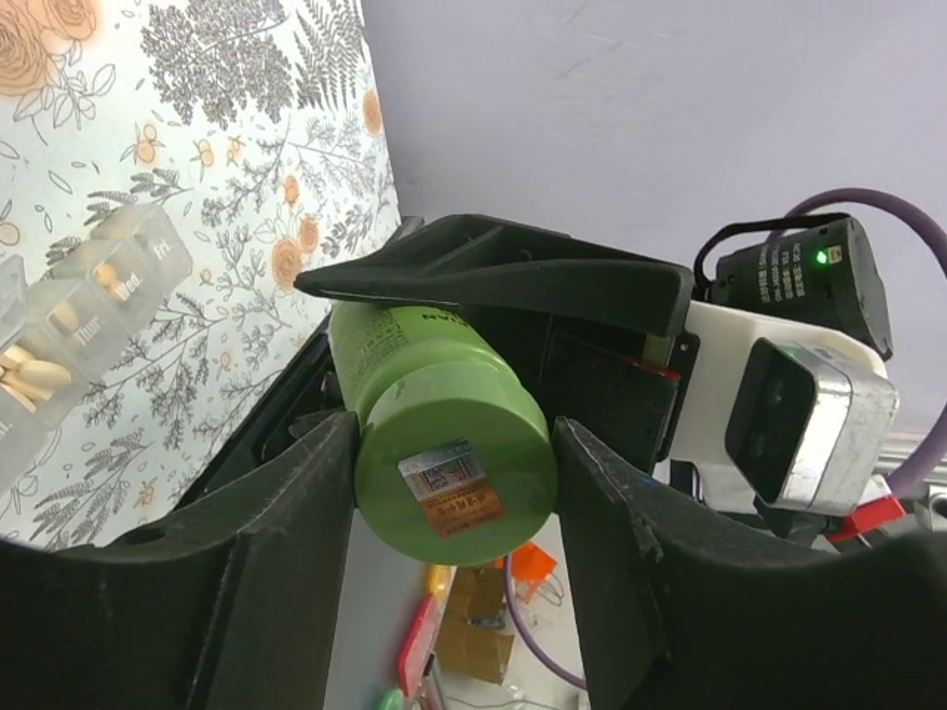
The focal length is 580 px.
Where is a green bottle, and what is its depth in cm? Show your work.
Location: (455, 466)
Endpoints: (361, 440), (541, 412)
Size in pixels = sqrt((541 - 361)^2 + (440 - 412)^2) = 182 px
Real size ≈ 4.3 cm
Distance = focal length * real size / size in pixels = 580 * 4.3 / 182 = 13.7 cm
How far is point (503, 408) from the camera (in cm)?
13.0
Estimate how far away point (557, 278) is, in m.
0.19
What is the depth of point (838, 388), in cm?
14.9
